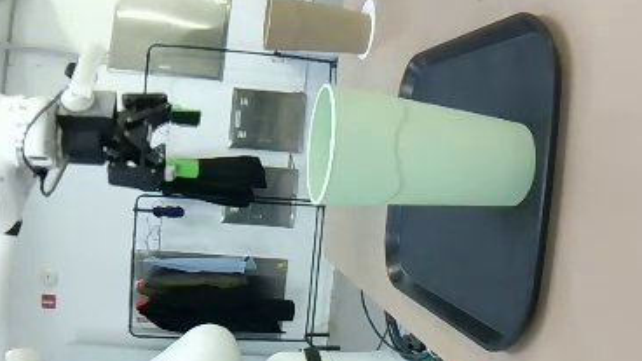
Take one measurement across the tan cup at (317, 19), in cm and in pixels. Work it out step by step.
Physical span ≈ 7.2 cm
Opposite edges: (316, 50), (319, 3)
Span in pixels = √((319 - 316)² + (50 - 3)²) = 47 px
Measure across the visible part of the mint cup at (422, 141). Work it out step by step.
Physical span ≈ 7.2 cm
Opposite edges: (412, 205), (429, 105)
Span in pixels = √((429 - 412)² + (205 - 105)²) = 101 px
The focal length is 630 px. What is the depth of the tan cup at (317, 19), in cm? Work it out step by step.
Depth = focal length · physical span / span in pixels = 630 · 7.2 / 47 = 96.5 cm
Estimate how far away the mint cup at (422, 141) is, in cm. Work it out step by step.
Depth = focal length · physical span / span in pixels = 630 · 7.2 / 101 = 44.9 cm
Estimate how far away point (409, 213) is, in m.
0.716
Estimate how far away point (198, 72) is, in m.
4.226
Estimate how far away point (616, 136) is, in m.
0.355
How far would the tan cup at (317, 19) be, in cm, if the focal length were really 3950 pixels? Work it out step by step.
Depth = focal length · physical span / span in pixels = 3950 · 7.2 / 47 = 605.1 cm
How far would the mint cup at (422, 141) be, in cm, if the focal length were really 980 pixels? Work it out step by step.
Depth = focal length · physical span / span in pixels = 980 · 7.2 / 101 = 69.9 cm
